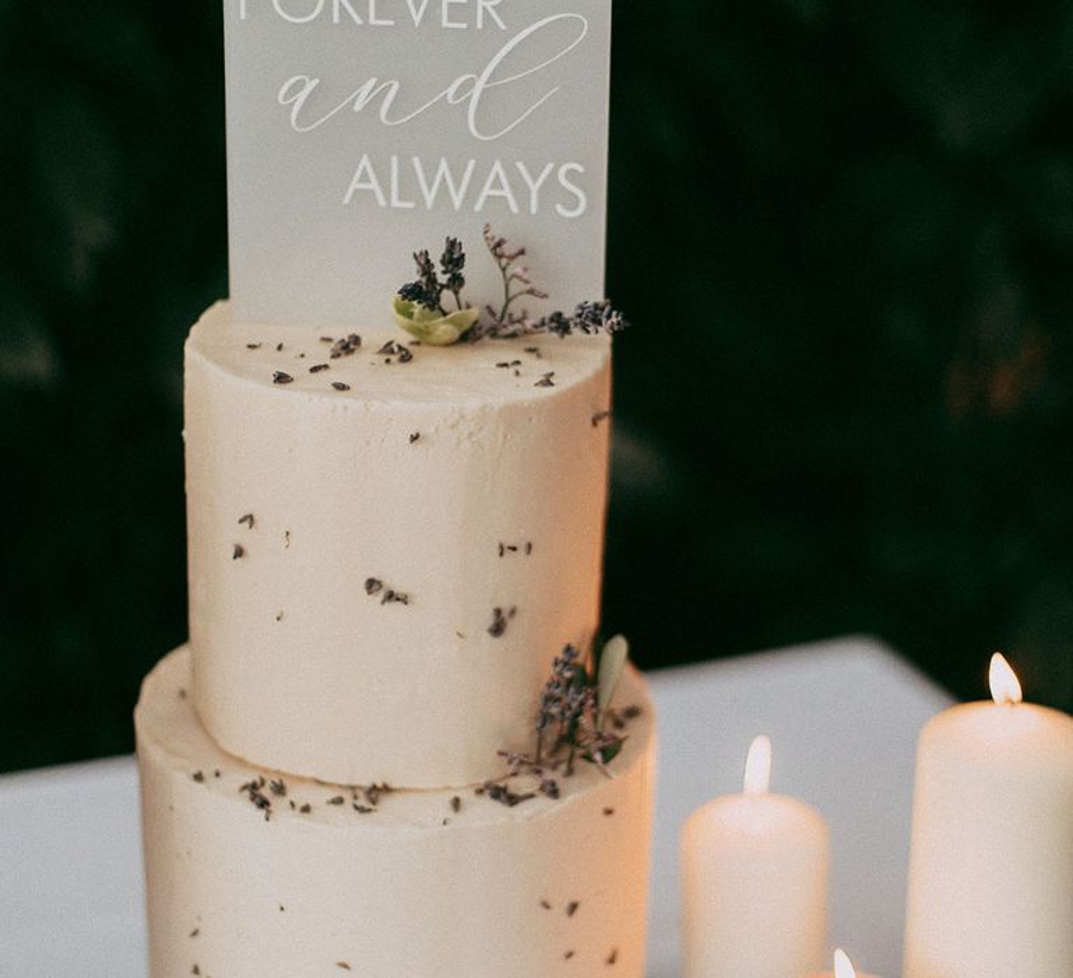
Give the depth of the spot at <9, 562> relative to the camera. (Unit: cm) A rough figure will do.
136
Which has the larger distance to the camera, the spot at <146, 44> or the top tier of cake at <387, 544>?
spot at <146, 44>
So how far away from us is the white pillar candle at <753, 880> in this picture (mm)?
938
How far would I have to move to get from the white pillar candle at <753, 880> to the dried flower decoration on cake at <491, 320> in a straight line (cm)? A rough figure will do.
24
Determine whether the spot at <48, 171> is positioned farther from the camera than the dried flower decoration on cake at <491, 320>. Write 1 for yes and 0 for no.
1
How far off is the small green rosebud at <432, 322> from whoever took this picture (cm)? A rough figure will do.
88
